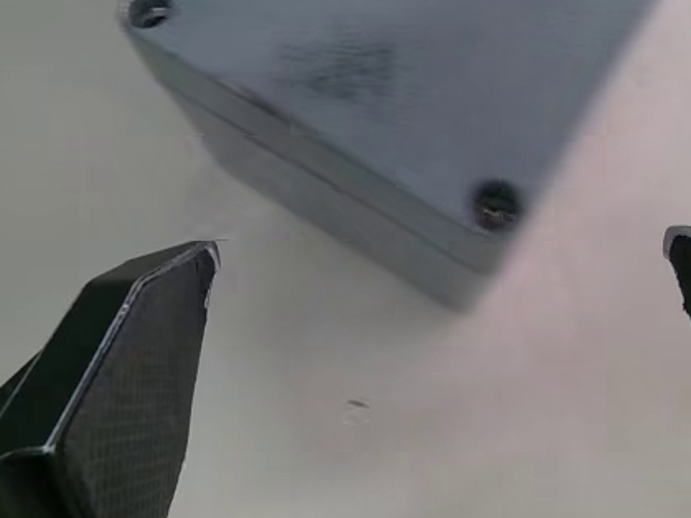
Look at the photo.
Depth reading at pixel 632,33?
9.8 cm or so.
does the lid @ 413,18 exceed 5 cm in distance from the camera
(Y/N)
Y
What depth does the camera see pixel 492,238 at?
Depth: 9.2 cm.
